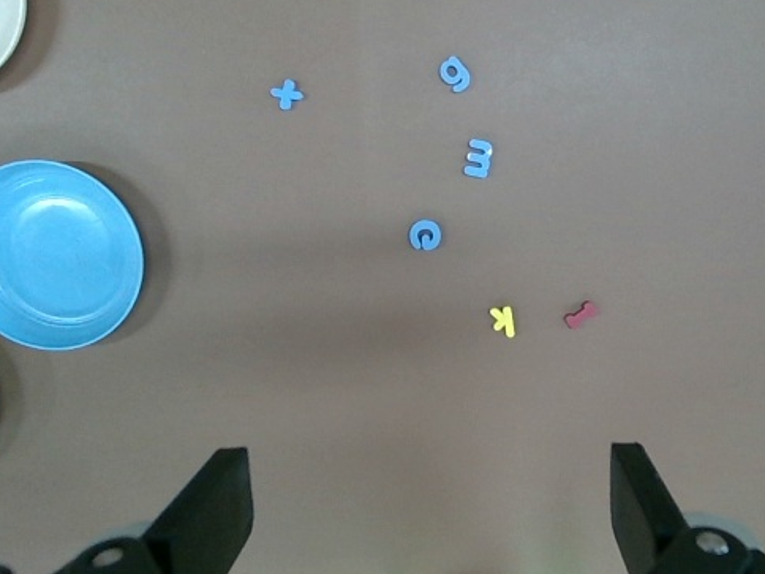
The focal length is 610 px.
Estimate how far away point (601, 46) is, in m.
0.603
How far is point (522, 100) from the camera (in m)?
0.613
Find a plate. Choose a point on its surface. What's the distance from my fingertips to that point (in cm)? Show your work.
Where the fingertips would meet: at (431, 456), depth ≈ 16.4 cm
Plate: at (51, 242), depth ≈ 63.3 cm
Forward = object depth - fingertip depth = 63.3 - 16.4 = 46.9 cm
Right of the fingertips ≈ -42.8 cm
Down from the fingertips ≈ -5.0 cm
Distance = sqrt(forward^2 + right^2 + down^2) = sqrt(46.9^2 + (-42.8)^2 + (-5.0)^2) = 63.7 cm
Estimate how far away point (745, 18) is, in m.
0.596
